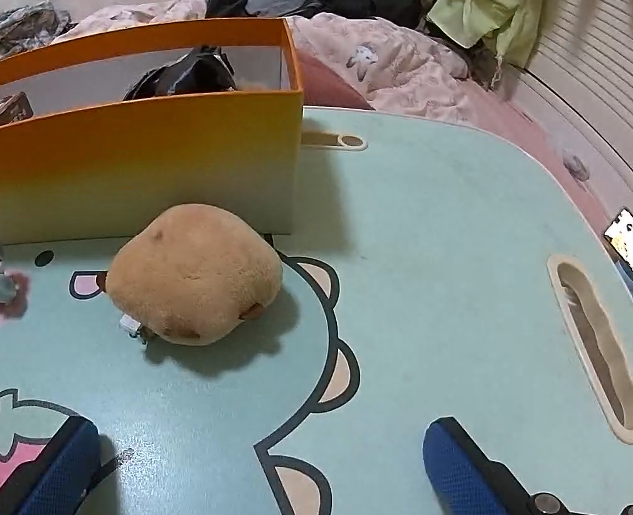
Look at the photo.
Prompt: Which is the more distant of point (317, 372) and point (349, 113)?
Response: point (349, 113)

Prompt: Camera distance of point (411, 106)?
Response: 62.9 centimeters

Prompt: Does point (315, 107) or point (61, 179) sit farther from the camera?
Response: point (315, 107)

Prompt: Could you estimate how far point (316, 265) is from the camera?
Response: 15.9 centimeters

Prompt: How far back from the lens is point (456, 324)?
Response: 14.8 centimeters

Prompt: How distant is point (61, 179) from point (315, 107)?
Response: 19.0 centimeters

